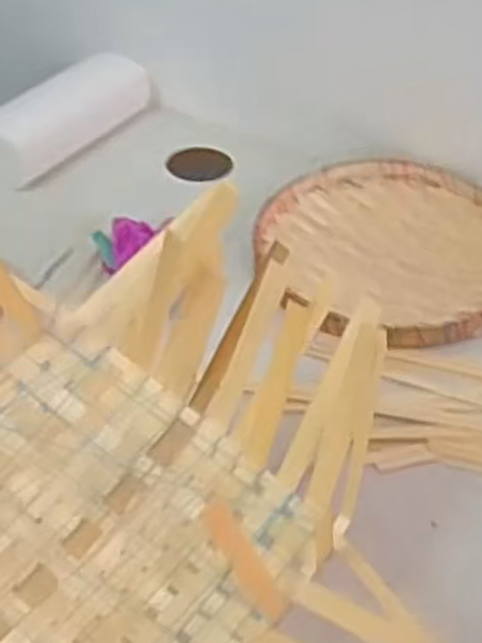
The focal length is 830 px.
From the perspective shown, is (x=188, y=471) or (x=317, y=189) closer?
(x=188, y=471)

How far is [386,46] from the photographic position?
76.1 cm

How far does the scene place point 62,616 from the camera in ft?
1.049

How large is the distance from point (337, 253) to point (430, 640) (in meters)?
0.332

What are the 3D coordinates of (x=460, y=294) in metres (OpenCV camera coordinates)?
(0.167, -0.020, 0.616)

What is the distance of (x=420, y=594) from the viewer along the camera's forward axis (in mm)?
433

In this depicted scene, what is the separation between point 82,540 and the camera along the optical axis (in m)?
0.337

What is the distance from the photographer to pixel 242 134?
0.853 metres

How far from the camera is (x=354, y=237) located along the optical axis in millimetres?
681

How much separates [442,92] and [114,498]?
1.771ft

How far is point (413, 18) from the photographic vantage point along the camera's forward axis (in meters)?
0.743

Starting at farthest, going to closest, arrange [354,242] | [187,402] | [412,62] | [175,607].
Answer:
[412,62] → [354,242] → [187,402] → [175,607]

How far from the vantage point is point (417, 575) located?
44.2 cm

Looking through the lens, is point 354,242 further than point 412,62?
No

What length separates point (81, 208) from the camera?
715mm

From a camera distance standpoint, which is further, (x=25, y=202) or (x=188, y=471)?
(x=25, y=202)

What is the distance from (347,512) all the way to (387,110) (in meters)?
0.527

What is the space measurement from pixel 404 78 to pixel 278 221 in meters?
0.198

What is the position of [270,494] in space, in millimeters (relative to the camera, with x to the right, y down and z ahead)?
(13, 72, 342)

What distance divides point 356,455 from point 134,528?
0.098m

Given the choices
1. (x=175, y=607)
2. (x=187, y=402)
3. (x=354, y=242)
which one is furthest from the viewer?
(x=354, y=242)

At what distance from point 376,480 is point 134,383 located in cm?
19.1

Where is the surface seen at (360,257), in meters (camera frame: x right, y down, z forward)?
(0.097, -0.051, 0.658)
